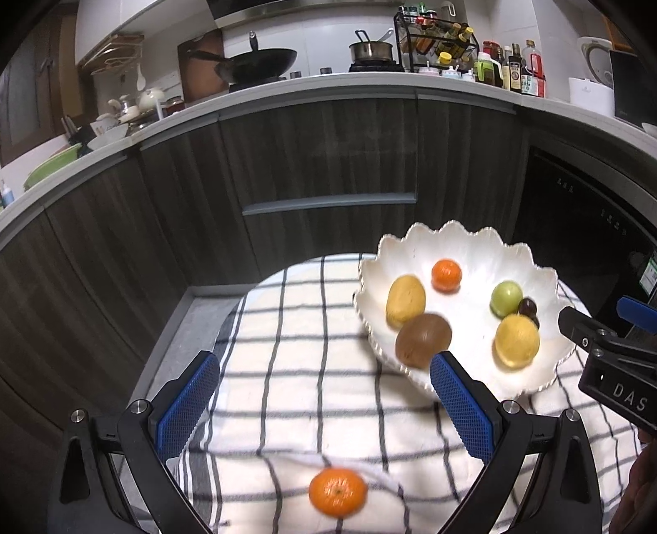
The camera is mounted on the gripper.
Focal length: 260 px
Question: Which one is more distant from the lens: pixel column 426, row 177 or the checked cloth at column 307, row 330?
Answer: pixel column 426, row 177

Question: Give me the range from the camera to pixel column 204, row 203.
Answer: approx. 83.1 centimetres

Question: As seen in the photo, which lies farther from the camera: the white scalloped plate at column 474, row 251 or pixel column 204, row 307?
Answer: pixel column 204, row 307

